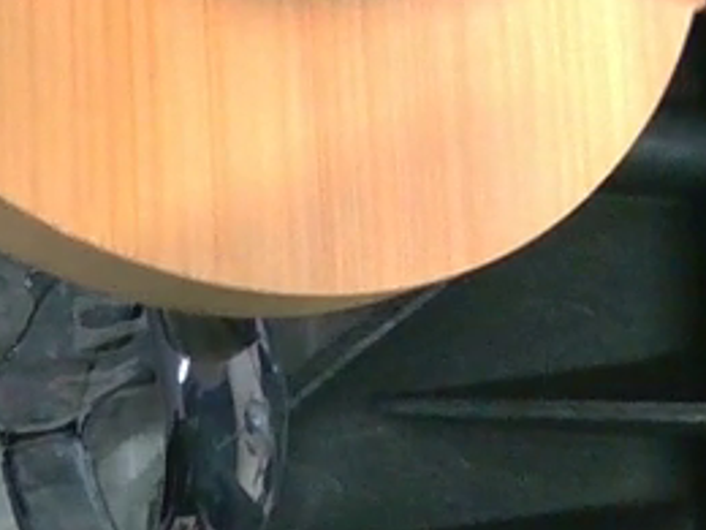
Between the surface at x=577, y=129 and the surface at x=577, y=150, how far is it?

0.2 cm

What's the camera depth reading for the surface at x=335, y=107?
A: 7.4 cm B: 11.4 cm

B

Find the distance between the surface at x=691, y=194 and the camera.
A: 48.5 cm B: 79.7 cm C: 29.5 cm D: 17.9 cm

D

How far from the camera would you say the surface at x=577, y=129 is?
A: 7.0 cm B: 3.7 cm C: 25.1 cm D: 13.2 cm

D

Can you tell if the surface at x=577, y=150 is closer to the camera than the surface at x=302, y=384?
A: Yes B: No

A

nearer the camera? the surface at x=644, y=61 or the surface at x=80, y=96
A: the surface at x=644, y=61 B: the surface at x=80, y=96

B

